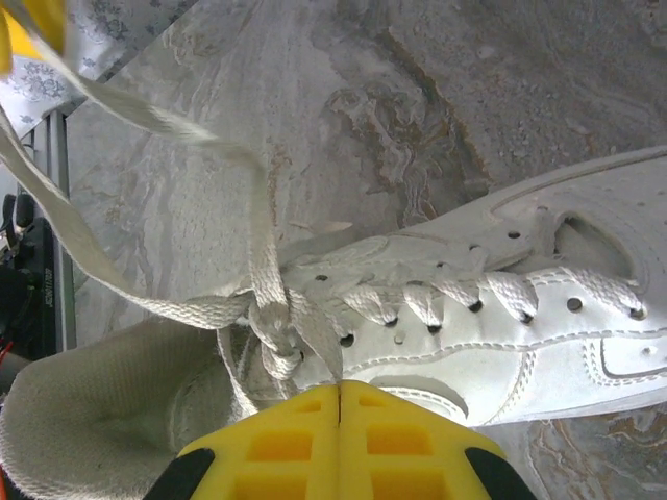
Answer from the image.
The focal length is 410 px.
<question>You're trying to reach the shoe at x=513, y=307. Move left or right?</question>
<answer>Should be right.</answer>
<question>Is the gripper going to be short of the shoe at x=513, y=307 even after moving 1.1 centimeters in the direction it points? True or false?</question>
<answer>True</answer>
